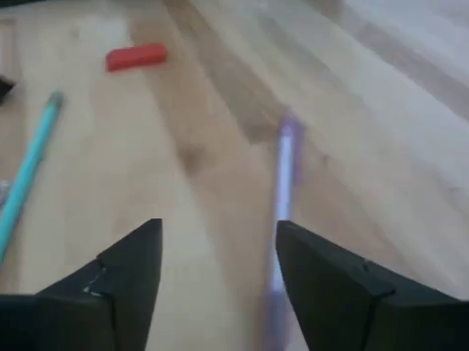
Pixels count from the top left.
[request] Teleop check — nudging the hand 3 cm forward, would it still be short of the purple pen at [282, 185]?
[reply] Yes.
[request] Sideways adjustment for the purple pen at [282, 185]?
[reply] 3.8 cm to the right.
